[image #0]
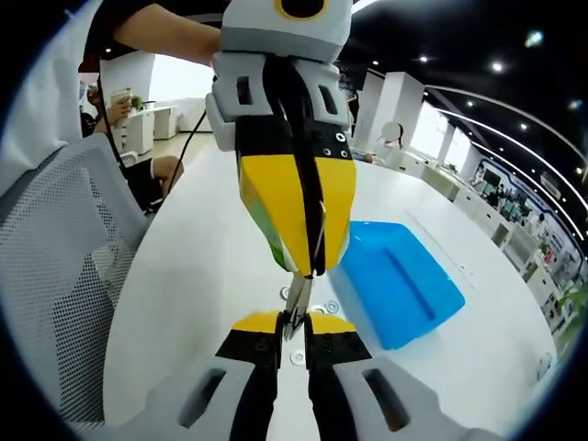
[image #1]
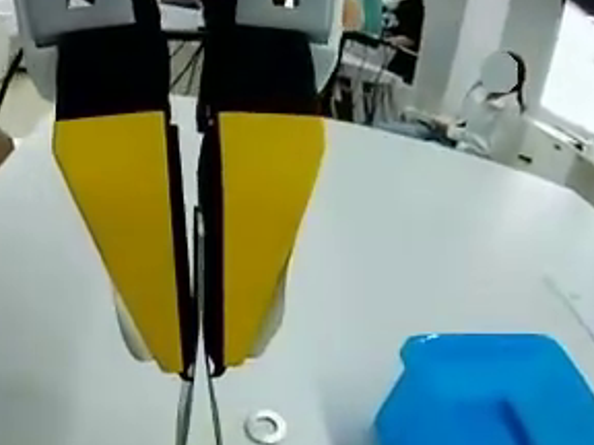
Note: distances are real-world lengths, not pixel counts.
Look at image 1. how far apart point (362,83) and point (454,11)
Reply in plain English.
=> The estimated distance from point (454,11) to point (362,83) is 2.809 m.
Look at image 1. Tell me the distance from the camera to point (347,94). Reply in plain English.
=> Measured from the camera, point (347,94) is 2.321 m away.
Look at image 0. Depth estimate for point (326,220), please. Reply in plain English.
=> Relative to the camera, point (326,220) sits at a depth of 0.074 m.
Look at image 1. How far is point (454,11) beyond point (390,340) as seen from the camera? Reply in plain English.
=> With point (390,340) set to zero depth, point (454,11) sits at 3.884 m.
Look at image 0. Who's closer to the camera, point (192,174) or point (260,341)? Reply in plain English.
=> Comparing how far point (192,174) and point (260,341) are from the camera, the nearer is point (260,341).
